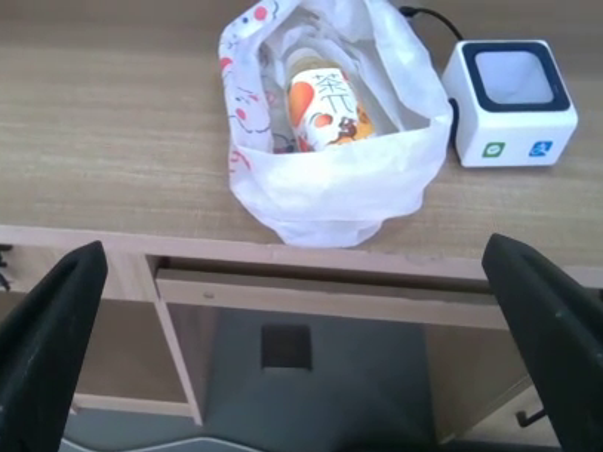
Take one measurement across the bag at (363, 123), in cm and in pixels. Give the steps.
True size ≈ 17.3 cm
Endpoints: (230, 123), (449, 123)
Apparent size = 449 - 230 = 219 px
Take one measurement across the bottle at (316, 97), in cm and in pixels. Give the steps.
True size ≈ 5.9 cm
Endpoints: (288, 108), (351, 86)
Apparent size = √((351 - 288)² + (108 - 86)²) = 67 px
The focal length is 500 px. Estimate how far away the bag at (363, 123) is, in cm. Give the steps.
Distance from the camera = focal length × true size / apparent size = 500 × 17.3 / 219 = 39.5 cm
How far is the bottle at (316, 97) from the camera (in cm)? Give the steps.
Distance from the camera = focal length × true size / apparent size = 500 × 5.9 / 67 = 44.0 cm
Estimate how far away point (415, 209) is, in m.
0.424
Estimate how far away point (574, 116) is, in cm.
43.5
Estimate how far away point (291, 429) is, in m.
1.035
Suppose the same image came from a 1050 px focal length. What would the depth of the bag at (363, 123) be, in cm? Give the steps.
Distance from the camera = focal length × true size / apparent size = 1050 × 17.3 / 219 = 82.9 cm
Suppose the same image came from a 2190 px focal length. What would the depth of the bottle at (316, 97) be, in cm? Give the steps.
Distance from the camera = focal length × true size / apparent size = 2190 × 5.9 / 67 = 192.9 cm
